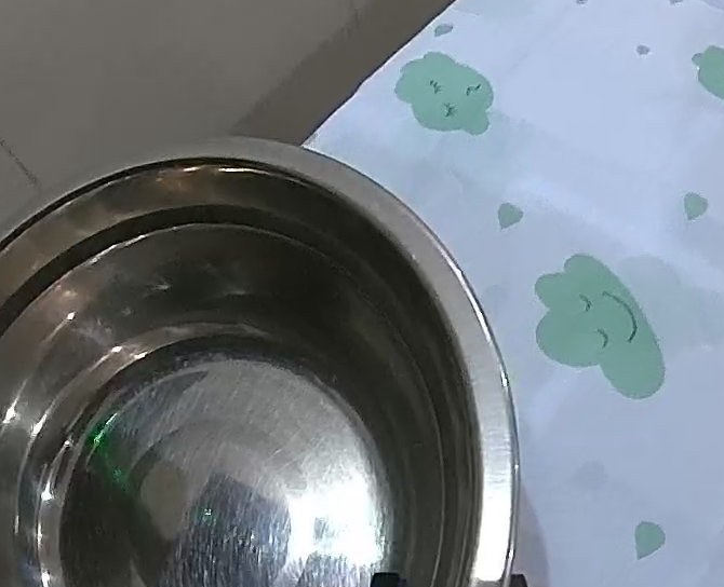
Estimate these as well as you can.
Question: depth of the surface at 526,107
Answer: Looks like 321 millimeters.

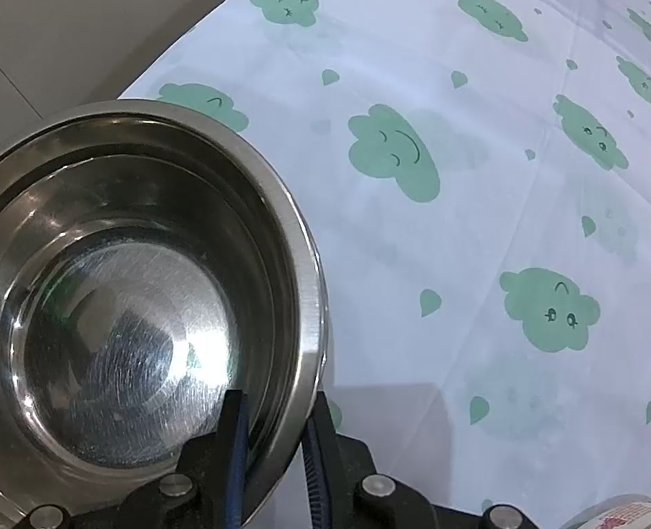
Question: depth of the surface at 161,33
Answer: Looks like 542 millimeters.

